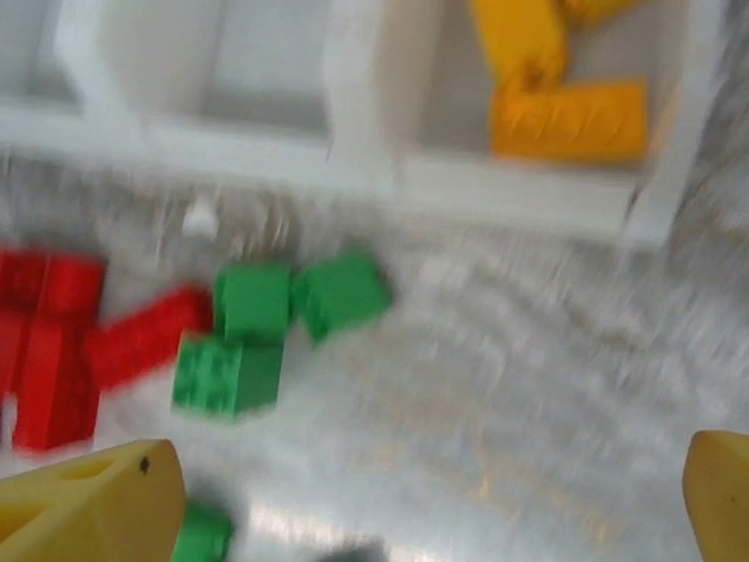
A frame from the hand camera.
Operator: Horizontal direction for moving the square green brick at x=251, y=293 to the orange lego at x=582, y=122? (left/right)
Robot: right
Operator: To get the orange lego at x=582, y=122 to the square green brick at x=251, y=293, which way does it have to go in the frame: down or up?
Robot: down
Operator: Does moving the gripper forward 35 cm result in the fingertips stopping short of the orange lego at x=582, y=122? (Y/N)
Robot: N.
